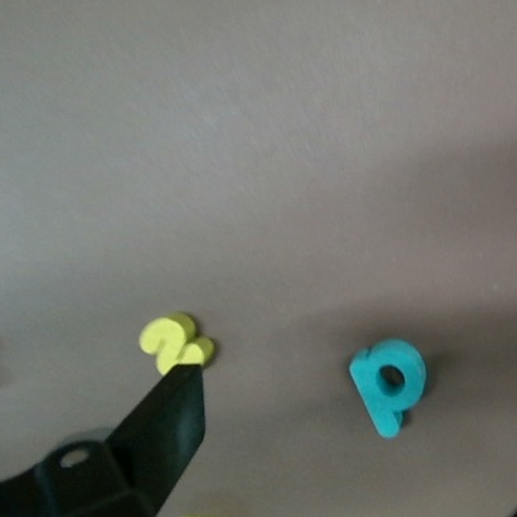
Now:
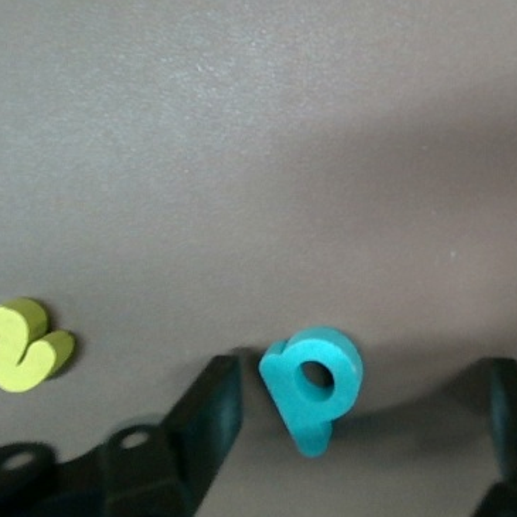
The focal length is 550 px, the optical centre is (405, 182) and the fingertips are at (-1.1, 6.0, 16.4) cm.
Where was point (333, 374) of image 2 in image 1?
[404, 375]
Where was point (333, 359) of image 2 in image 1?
[405, 364]
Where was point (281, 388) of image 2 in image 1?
[365, 386]
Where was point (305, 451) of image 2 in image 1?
[383, 433]
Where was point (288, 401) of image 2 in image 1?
[370, 395]
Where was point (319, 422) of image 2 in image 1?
[393, 412]
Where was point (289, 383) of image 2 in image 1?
[371, 381]
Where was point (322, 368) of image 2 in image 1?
[396, 371]
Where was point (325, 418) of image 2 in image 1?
[397, 409]
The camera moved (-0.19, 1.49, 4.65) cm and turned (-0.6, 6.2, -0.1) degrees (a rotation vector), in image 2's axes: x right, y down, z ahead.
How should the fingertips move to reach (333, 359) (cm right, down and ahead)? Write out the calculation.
Match in image 1: (405, 364)
Lens distortion: small
With the camera's turn undone = (405, 364) rotated by (0.6, -6.2, 0.1) degrees = (345, 359)
Disparity in x = 345 - 333 = 12 px
Pixels from centre = 345 - 405 = -60 px
Depth = (focal length * move right - pixels from centre * move ahead) / disparity = (550 * (-0.19) - (-60) * 4.65) / 12 = (-104.5 - (-279)) / 12 = 174.5 / 12 = 14.5 cm
Right of the camera = (x - centre x) * depth / focal length = (333 - 405) * 14.5 / 550 = -1.9 cm
Down from the camera = (y - centre y) * depth / focal length = (359 - 182) * 14.5 / 550 = 4.7 cm
From the fingertips = (right, down, depth) - fingertips = (-1.9, 4.7, 14.5) - (-1.1, 6.0, 16.4) = (-0.8, -1.3, -1.9) cm
Between the fingers? maybe
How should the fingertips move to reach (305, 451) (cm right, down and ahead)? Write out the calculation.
Match in image 1: (383, 433)
Lens distortion: small
With the camera's turn undone = (383, 433) rotated by (0.6, -6.2, 0.1) degrees = (323, 429)
Disparity in y = 429 - 451 = -22 px
Pixels from centre = 429 - 182 = 247 px
Depth = (focal length * move down - pixels from centre * move ahead) / disparity = (550 * 1.49 - 247 * 4.65) / (-22) = (819.5 - 1148.55) / (-22) = -329.05 / (-22) = 15.0 cm
Right of the camera = (x - centre x) * depth / focal length = (305 - 405) * 15.0 / 550 = -2.7 cm
Down from the camera = (y - centre y) * depth / focal length = (451 - 182) * 15.0 / 550 = 7.3 cm
From the fingertips = (right, down, depth) - fingertips = (-2.7, 7.3, 15.0) - (-1.1, 6.0, 16.4) = (-1.6, 1.3, -1.4) cm
Between the fingers? maybe
